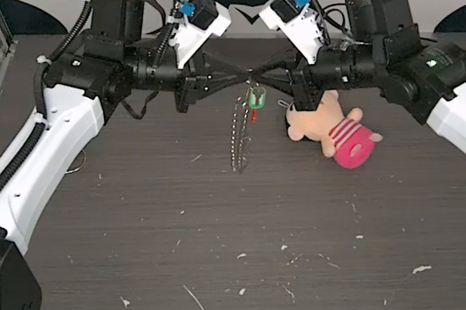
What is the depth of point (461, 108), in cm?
52.2
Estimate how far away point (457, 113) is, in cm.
52.0
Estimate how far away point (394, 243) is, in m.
0.92
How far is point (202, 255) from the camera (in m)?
0.90
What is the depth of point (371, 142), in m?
0.99
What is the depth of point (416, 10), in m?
1.24
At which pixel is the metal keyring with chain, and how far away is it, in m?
(240, 114), 0.791 m
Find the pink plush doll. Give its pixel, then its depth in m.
(343, 138), 0.987 m
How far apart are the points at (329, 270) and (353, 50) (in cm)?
43.2
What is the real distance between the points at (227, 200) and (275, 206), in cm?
8.9
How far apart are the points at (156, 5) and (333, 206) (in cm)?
53.6
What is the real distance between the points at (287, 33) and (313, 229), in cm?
44.4
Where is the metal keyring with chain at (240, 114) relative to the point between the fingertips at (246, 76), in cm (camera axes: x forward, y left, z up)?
5.9, 0.8, -5.6
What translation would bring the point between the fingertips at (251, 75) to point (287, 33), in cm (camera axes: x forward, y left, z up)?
-8.7, -4.0, 4.9
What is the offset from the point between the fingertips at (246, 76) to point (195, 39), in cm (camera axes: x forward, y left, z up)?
-7.4, 6.7, 4.5
